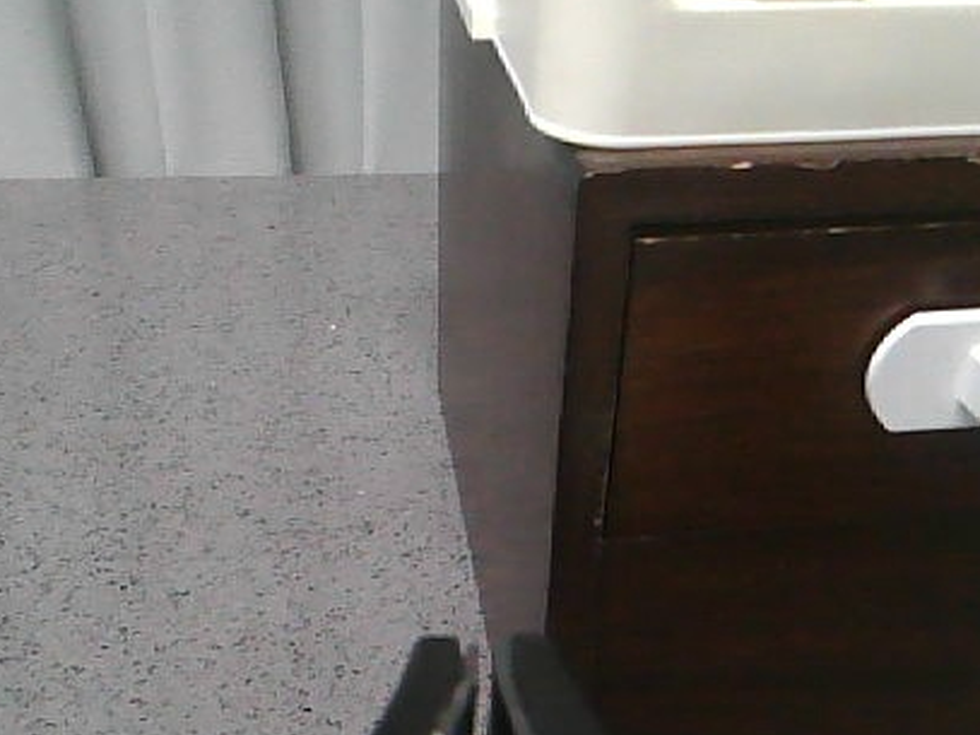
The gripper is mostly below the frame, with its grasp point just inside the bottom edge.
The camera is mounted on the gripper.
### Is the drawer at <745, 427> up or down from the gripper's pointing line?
Down

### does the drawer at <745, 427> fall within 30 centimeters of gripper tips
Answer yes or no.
Yes

